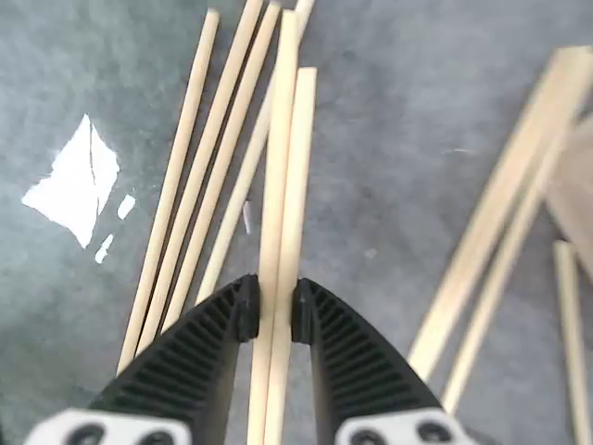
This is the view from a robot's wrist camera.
The distance from the camera to point (176, 67) comes out to 16.9 centimetres.
Point (488, 153) sits 17.7 centimetres from the camera.
From the viewpoint of this photo, point (447, 264) is 18.7 centimetres away.
Point (93, 333) is at a depth of 19.1 centimetres.
